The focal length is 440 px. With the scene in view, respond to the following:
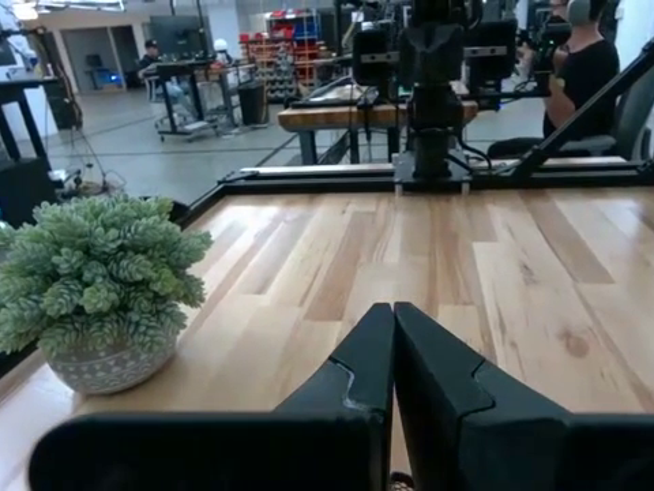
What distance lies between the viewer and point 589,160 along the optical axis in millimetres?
767

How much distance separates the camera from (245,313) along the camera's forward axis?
44.1 cm

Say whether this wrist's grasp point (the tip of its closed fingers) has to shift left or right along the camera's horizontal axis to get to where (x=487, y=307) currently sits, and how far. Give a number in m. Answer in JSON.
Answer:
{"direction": "right", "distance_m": 0.133}

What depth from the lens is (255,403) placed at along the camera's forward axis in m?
0.325

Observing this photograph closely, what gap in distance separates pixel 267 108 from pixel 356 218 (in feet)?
17.557

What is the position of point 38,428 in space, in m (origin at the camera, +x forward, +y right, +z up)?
(0.327, -0.205, -0.131)

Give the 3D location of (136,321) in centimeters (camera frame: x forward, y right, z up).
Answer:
(31.4, -13.1, -5.2)

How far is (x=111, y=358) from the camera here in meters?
0.320

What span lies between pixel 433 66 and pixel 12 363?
52.8 centimetres

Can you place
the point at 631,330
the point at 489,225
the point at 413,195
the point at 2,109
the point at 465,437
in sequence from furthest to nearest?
the point at 2,109
the point at 413,195
the point at 489,225
the point at 631,330
the point at 465,437

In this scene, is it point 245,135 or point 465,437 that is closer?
point 465,437

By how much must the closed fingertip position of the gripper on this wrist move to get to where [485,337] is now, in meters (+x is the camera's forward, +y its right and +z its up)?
(0.256, 0.116, -0.058)

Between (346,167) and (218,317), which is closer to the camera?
(218,317)

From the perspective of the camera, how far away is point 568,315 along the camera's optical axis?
37.7 centimetres

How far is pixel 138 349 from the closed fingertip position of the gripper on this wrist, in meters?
0.270

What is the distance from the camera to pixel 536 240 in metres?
0.521

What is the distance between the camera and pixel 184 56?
5116 millimetres

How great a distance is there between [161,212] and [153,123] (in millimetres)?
6193

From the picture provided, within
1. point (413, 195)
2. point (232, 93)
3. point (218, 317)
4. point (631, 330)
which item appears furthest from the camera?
point (232, 93)

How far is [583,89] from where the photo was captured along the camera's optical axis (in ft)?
5.832

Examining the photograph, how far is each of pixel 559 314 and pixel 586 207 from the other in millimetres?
296

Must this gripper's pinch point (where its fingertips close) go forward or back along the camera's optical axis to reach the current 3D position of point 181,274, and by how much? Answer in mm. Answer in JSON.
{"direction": "forward", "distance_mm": 244}

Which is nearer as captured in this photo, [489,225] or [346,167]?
[489,225]

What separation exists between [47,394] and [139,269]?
14.7cm

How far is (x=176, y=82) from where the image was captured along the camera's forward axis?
5549mm

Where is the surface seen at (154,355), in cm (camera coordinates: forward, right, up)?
(33.8, -12.8, -8.2)

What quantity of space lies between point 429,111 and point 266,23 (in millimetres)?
4975
